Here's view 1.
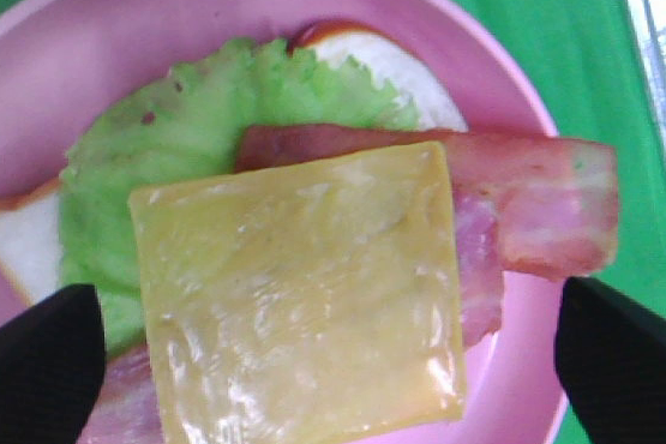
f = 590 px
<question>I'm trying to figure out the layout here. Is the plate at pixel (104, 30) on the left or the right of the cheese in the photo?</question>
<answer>left</answer>
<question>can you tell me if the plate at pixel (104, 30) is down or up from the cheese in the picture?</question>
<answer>up</answer>
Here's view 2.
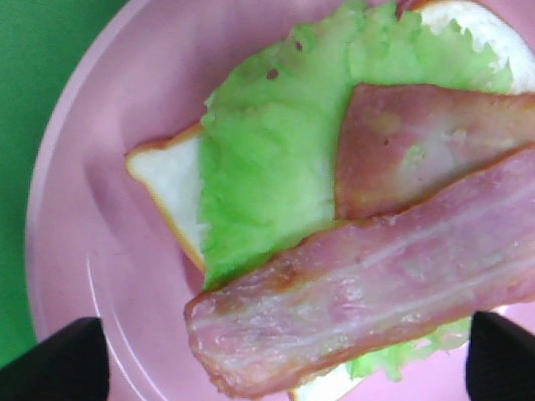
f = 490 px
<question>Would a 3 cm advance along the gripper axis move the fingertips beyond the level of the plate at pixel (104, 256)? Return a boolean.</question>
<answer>false</answer>
